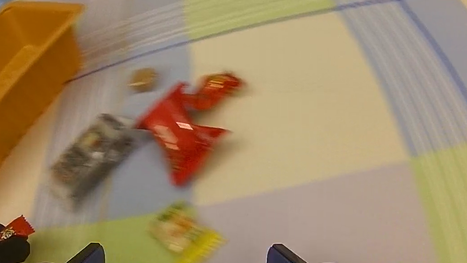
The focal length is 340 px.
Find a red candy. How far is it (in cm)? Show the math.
Position in the image: (188, 142)
Edge pixels: (155, 104), (203, 161)
Apparent size = sqrt((203 - 155)**2 + (161 - 104)**2) = 75 px
Actual size ~ 5.3 cm
Distance from the camera = focal length * actual size / apparent size = 340 * 5.3 / 75 = 24.0 cm
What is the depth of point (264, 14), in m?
0.30
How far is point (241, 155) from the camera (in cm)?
22.8
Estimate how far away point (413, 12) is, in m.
0.24
